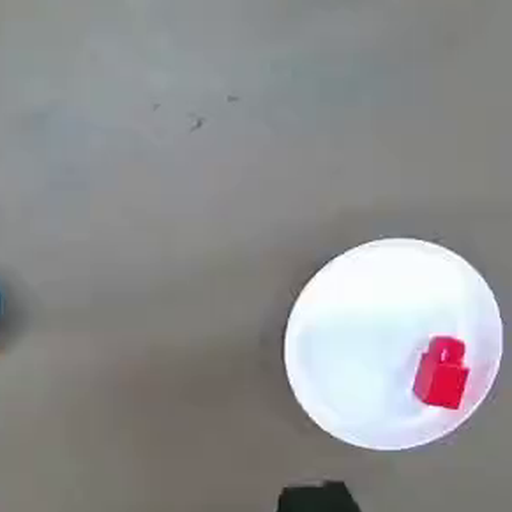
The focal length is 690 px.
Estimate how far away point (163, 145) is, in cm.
56.1
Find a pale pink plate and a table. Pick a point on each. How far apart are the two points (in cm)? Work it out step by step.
Pale pink plate: at (352, 346), depth ≈ 58.4 cm
Table: at (142, 170), depth ≈ 56.4 cm
Gap in the image plane ≈ 23.1 cm
Depth gap = 58.4 − 56.4 = 2.0 cm
Straight-line distance = √(gap in the image plane² + depth gap²) = √(23.1² + 2.0²) = 23.2 cm
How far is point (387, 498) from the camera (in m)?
0.618
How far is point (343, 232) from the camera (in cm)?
57.4
